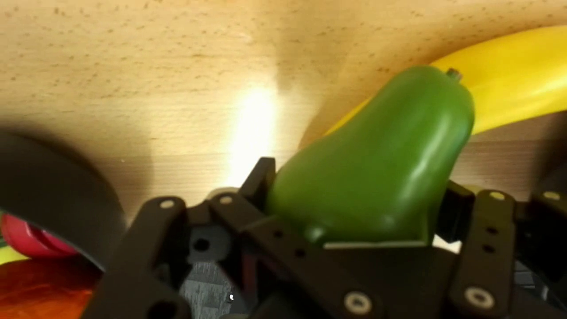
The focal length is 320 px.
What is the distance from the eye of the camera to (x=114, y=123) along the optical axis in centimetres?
19.8

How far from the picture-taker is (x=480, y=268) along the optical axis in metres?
0.076

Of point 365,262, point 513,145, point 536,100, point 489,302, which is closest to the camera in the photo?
point 489,302

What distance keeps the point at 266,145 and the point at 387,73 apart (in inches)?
3.20

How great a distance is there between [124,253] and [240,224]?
0.106 ft

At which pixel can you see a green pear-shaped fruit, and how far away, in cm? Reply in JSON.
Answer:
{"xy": [376, 163], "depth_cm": 11.5}

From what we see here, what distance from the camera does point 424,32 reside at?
155 millimetres

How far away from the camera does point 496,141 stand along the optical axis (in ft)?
0.663

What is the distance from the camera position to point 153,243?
90 mm

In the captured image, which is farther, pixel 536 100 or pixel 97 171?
pixel 97 171

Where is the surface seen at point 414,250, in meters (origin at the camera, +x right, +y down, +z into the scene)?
(0.037, 0.025, 0.092)

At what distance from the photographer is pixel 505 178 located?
8.60 inches

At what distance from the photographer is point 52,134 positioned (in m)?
0.208

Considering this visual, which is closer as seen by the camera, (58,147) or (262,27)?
(262,27)

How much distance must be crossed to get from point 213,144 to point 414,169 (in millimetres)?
127

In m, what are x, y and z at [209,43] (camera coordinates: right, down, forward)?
(-0.037, -0.059, 0.162)

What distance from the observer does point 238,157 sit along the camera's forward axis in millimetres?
208

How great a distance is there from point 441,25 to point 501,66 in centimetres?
3.3
